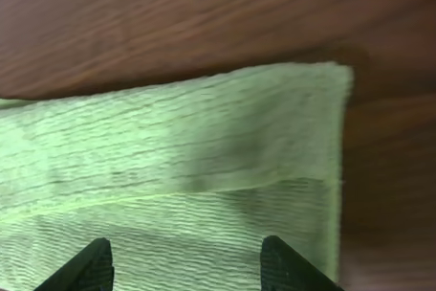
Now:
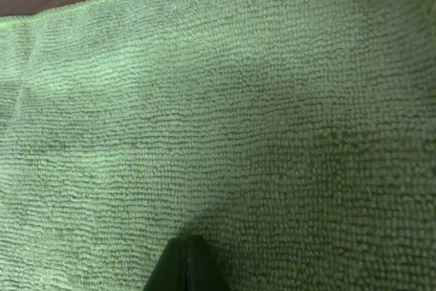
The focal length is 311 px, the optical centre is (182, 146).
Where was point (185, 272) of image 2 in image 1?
on the gripper
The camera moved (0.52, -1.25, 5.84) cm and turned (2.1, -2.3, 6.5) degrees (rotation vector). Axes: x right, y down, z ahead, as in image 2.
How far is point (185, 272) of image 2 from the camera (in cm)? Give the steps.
Match in image 1: it moves with the camera, so can't triangulate
Estimated depth ≈ 7.3 cm
